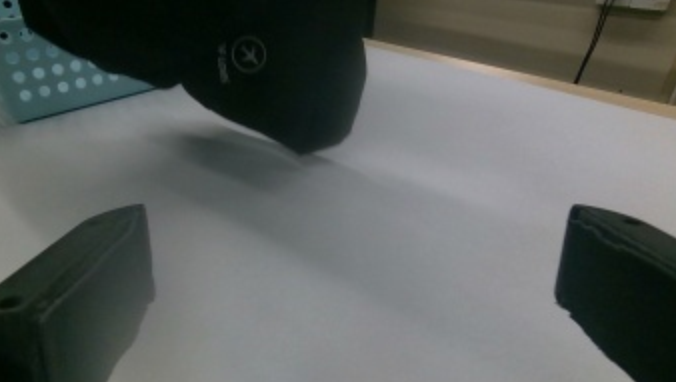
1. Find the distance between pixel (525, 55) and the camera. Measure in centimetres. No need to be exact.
143 centimetres
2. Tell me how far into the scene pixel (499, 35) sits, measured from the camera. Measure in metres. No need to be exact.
1.45 metres
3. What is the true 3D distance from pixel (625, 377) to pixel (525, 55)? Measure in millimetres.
1448 millimetres
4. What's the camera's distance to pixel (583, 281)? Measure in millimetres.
85 millimetres
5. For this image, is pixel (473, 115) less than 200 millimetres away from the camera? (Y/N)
N
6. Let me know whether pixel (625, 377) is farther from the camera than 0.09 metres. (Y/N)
Y
